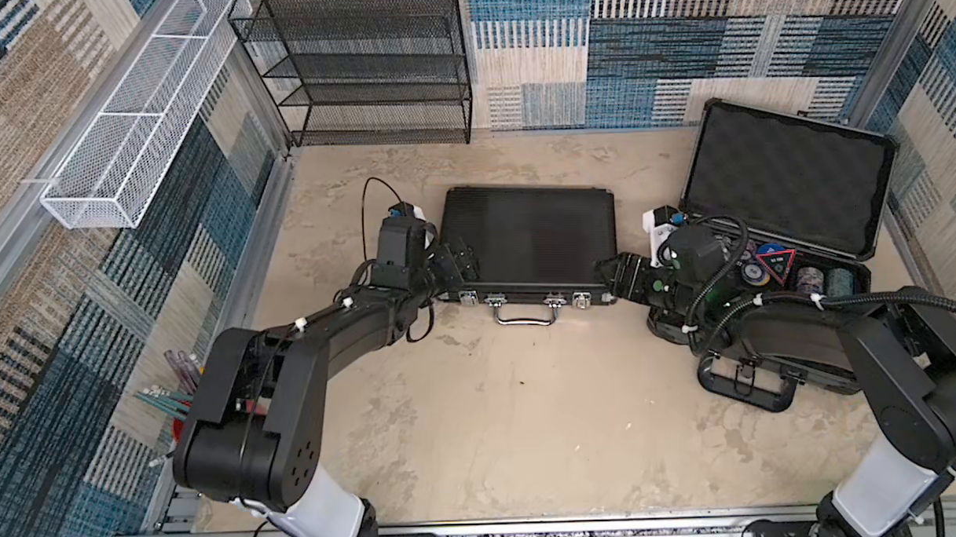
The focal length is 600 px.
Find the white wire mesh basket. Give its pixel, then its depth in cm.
(111, 173), 71.9 cm
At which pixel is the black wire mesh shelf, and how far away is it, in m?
(349, 54), 1.118 m
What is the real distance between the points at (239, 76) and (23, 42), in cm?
44.4
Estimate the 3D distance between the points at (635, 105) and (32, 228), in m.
0.97
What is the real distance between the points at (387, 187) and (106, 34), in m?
0.41
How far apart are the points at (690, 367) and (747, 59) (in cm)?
60.3
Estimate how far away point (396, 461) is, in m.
0.83
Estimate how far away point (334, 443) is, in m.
0.85
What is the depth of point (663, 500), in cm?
80.1
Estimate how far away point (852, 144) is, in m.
1.00
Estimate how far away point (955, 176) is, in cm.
96.9
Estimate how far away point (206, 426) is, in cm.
47.0
